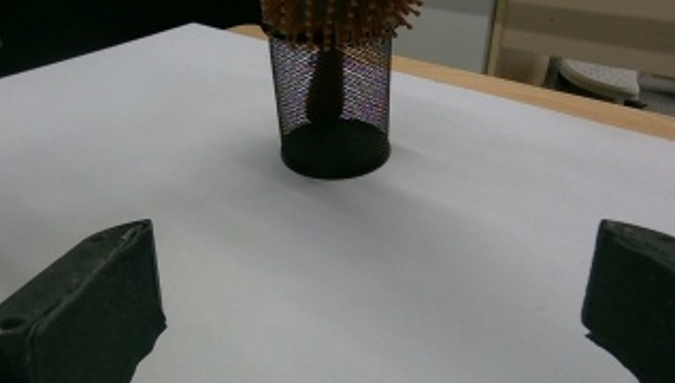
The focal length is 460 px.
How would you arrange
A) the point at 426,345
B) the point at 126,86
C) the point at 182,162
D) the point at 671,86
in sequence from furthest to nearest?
1. the point at 671,86
2. the point at 126,86
3. the point at 182,162
4. the point at 426,345

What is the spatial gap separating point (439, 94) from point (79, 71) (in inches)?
16.08

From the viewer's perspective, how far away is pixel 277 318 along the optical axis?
0.22 metres

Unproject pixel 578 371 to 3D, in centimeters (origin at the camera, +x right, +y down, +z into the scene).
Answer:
(10.2, 7.6, 19.4)

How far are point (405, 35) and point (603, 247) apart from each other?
64.65 inches

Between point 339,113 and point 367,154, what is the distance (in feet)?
0.12

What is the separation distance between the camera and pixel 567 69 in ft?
6.08

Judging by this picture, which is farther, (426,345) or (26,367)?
(426,345)

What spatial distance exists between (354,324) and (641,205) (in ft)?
0.66

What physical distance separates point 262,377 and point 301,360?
1.8cm

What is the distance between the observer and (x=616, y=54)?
128.1cm

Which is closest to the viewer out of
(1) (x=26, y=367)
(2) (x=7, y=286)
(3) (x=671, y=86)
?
(1) (x=26, y=367)

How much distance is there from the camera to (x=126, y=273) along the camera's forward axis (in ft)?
0.24

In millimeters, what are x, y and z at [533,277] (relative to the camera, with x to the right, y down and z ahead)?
(101, 45, 240)

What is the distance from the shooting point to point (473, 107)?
41.4cm

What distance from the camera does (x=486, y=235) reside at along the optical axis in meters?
0.27

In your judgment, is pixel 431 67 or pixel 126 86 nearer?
pixel 126 86

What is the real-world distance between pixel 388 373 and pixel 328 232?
99 mm

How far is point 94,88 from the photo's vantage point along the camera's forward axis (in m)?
0.48

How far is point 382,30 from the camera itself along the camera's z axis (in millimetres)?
238

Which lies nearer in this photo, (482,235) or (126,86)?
(482,235)

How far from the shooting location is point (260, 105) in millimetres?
433

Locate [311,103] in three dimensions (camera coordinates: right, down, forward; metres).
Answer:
(-0.016, -0.056, 0.296)
